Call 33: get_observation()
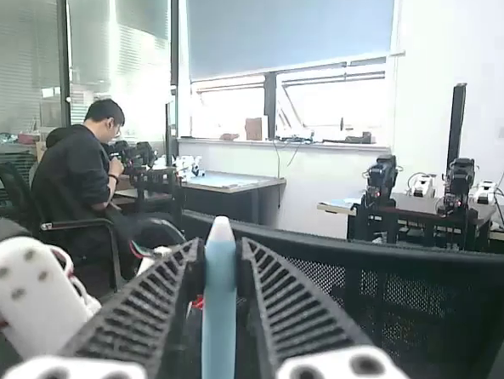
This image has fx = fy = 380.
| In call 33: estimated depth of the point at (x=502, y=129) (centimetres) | 200.2 |
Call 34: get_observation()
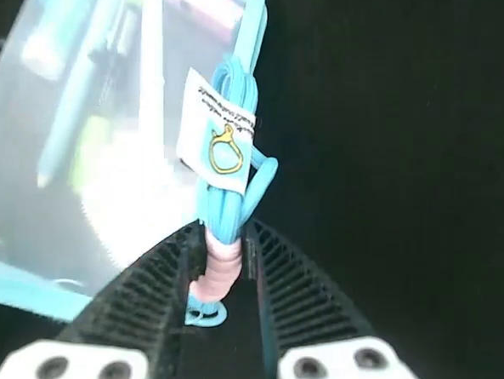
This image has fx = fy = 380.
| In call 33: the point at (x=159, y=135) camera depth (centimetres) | 353.6 |
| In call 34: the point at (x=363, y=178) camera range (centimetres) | 26.4 |
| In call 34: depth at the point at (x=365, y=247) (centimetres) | 26.5 |
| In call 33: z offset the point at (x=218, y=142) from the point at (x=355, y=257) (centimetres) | 290.7 |
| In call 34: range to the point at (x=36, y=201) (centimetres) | 21.9 |
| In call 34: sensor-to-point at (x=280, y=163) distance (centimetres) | 25.8 |
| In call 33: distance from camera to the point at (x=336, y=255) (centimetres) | 49.6 |
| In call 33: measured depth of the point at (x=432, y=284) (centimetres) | 46.8 |
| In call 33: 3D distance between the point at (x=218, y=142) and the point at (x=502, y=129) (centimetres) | 213.8 |
